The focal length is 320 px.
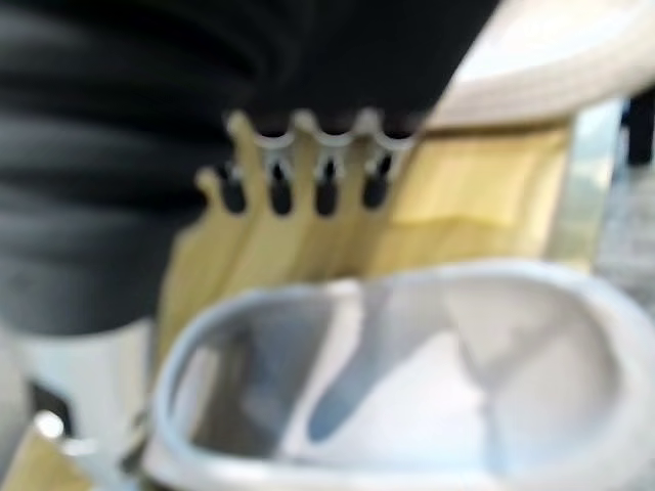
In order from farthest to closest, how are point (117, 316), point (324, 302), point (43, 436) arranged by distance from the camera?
1. point (43, 436)
2. point (324, 302)
3. point (117, 316)

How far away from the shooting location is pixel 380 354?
6.45 inches

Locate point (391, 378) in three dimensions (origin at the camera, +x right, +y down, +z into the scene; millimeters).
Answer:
(38, 57, 157)

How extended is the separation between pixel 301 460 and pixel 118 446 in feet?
0.282

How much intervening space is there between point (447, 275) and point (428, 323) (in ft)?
0.098

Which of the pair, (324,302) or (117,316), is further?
(324,302)

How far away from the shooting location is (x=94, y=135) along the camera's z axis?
2.09 inches

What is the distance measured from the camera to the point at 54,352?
0.255 feet

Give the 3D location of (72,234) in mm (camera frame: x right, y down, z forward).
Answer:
(-47, -5, 63)

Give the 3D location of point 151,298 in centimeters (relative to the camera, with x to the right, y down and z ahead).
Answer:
(-4.0, 0.9, 8.1)

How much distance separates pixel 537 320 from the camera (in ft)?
0.557

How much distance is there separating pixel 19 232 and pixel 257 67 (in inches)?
2.13

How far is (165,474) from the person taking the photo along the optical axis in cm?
14.8

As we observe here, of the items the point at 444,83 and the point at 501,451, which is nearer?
the point at 444,83

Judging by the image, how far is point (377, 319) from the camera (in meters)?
0.170

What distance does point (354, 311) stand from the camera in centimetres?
17.7

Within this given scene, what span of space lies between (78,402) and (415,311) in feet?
0.467

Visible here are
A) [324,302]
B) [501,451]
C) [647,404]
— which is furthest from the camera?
[324,302]

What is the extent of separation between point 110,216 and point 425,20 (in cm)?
7.6

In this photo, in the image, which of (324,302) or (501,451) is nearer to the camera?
(501,451)

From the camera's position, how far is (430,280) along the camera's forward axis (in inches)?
6.83

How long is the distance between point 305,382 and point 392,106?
13.3 centimetres

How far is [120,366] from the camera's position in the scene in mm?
87
